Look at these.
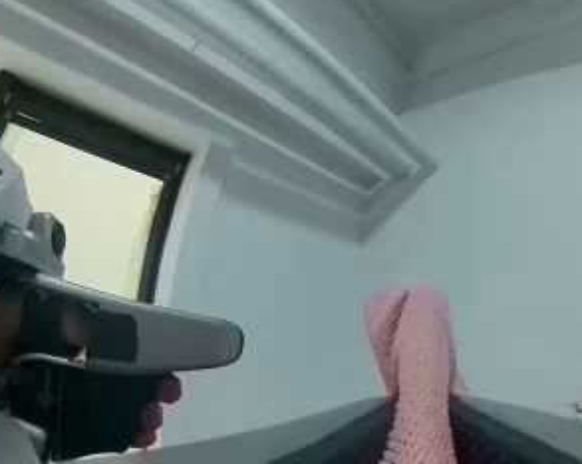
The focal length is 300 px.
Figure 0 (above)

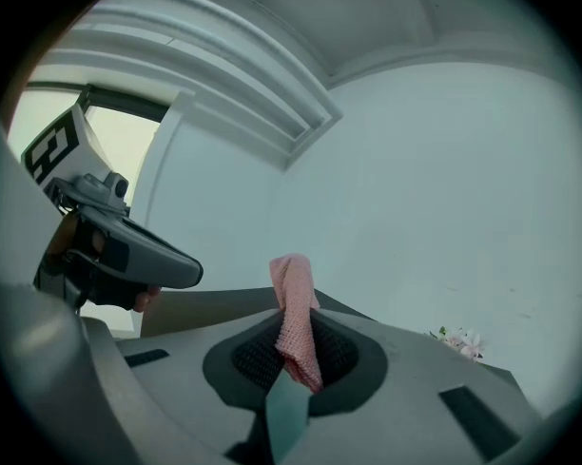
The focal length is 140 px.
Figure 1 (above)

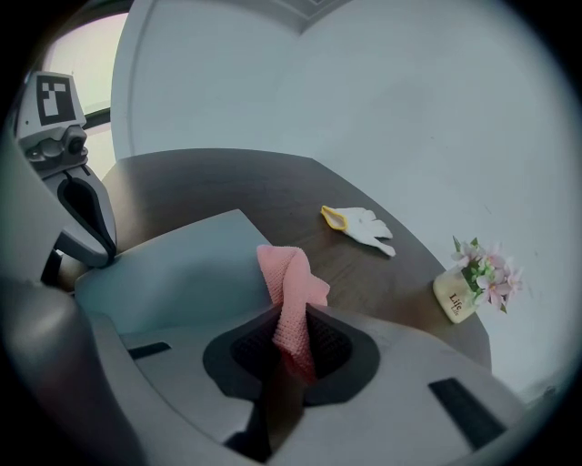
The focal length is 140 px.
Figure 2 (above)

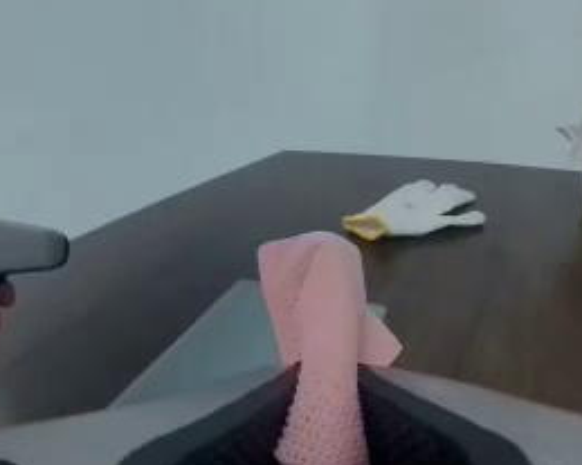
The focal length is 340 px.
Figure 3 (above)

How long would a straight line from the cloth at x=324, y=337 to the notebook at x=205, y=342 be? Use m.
0.20
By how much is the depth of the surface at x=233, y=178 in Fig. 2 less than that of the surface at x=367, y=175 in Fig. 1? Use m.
0.46
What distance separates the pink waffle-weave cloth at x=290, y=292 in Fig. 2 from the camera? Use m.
0.10
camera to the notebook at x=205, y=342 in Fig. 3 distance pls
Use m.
0.28
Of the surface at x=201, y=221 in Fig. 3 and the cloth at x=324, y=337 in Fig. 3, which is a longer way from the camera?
surface at x=201, y=221 in Fig. 3
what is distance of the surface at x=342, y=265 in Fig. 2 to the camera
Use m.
0.20
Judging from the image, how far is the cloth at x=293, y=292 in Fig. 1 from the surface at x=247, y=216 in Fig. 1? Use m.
1.14
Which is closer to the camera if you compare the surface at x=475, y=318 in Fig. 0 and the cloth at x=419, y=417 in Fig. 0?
cloth at x=419, y=417 in Fig. 0
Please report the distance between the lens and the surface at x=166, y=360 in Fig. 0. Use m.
0.15
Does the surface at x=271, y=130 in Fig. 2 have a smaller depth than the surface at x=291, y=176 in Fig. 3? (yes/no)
yes
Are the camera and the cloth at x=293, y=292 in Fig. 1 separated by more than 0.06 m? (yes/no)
yes
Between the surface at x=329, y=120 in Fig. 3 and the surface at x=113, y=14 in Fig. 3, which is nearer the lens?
surface at x=329, y=120 in Fig. 3
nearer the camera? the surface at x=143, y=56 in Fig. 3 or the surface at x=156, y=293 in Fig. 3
surface at x=156, y=293 in Fig. 3
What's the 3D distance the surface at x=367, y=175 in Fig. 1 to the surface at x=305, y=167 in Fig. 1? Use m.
0.55
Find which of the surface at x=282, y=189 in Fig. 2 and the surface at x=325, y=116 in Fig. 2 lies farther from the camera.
surface at x=325, y=116 in Fig. 2
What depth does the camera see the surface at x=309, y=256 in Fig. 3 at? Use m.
0.13
